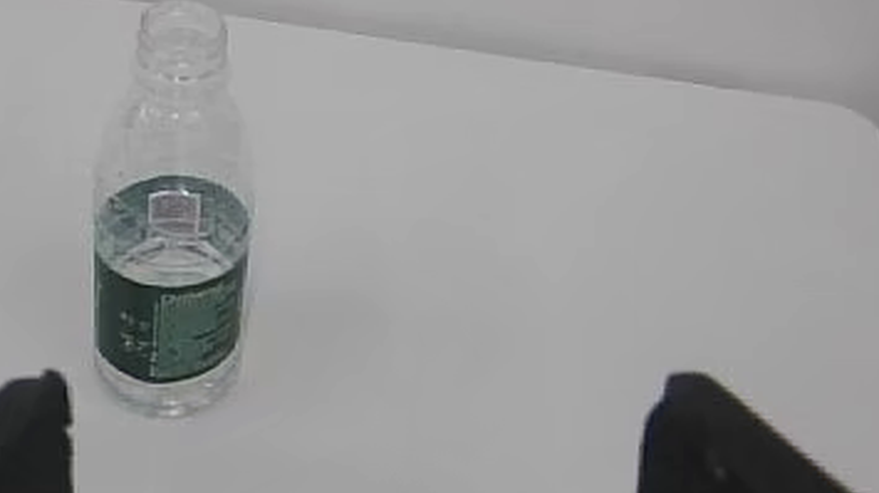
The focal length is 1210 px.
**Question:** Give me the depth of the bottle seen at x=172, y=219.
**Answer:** Close to 422 mm.

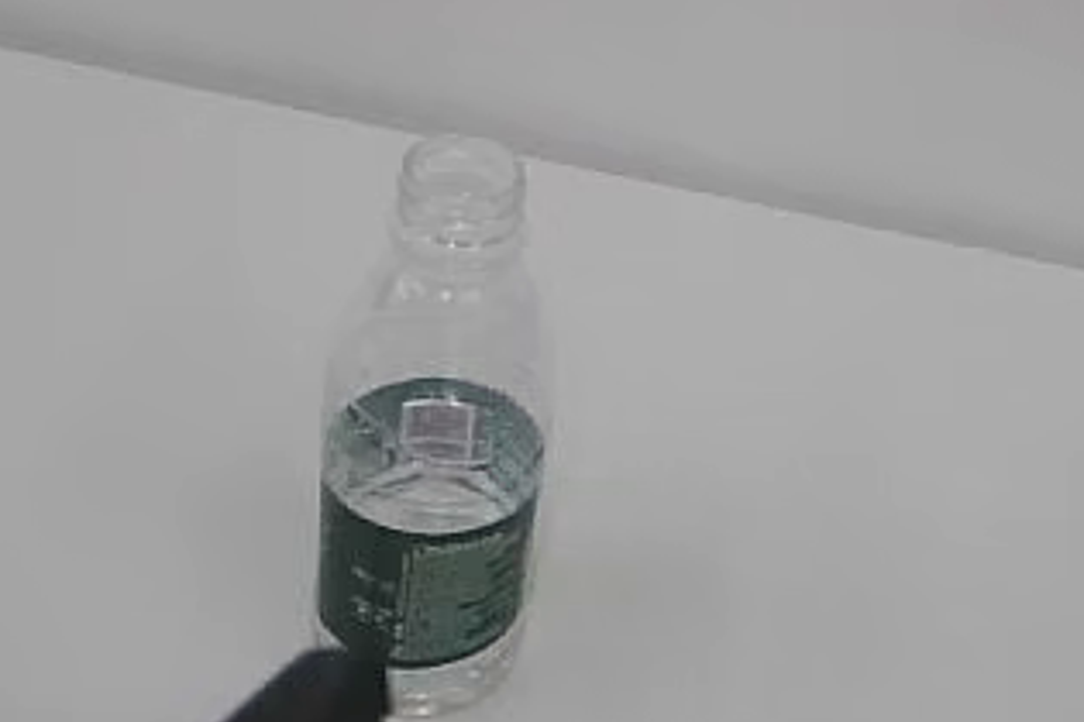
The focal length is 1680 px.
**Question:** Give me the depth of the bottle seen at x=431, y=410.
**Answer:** Close to 415 mm.

